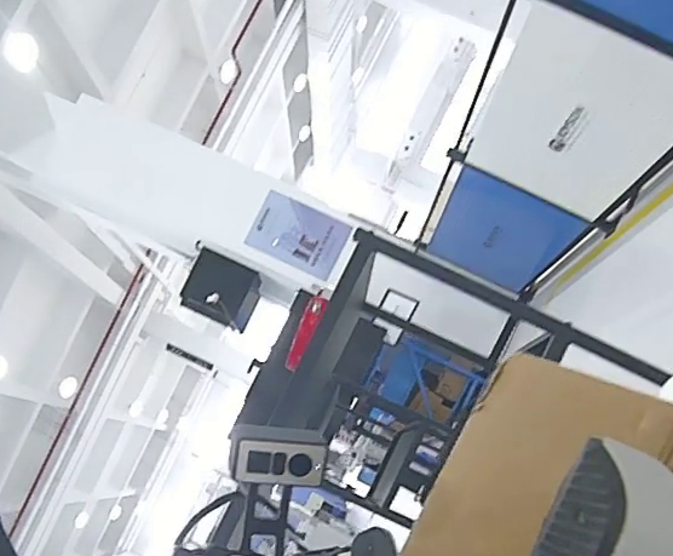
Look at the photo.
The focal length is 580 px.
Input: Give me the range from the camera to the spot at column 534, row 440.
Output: around 38.7 centimetres
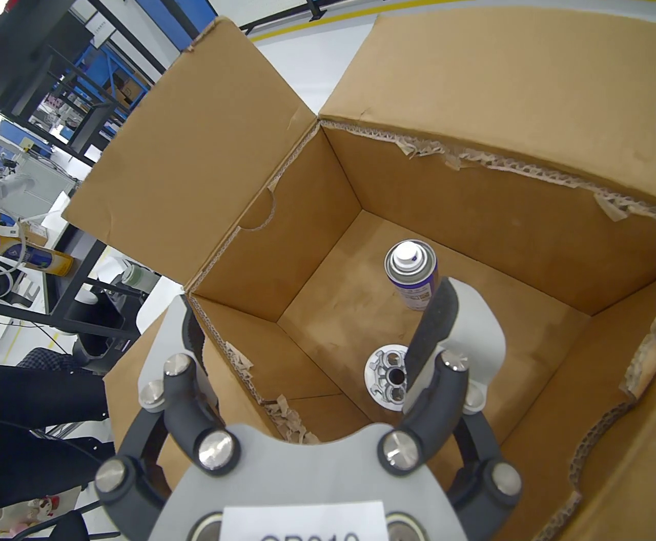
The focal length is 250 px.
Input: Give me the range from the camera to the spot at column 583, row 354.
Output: around 18.6 centimetres
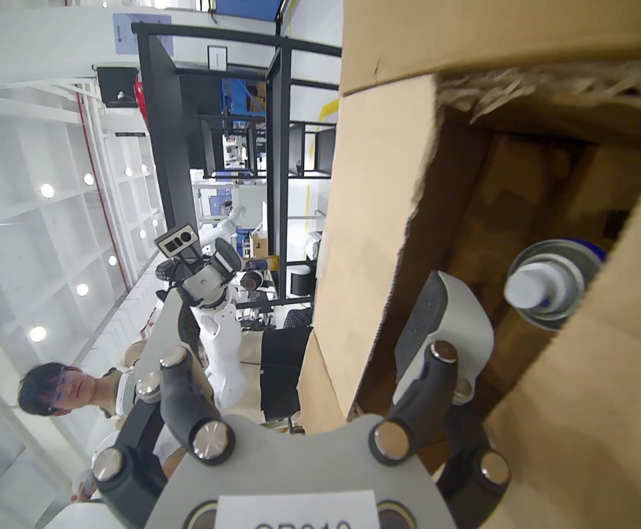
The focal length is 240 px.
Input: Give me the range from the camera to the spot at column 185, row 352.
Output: around 7.8 centimetres
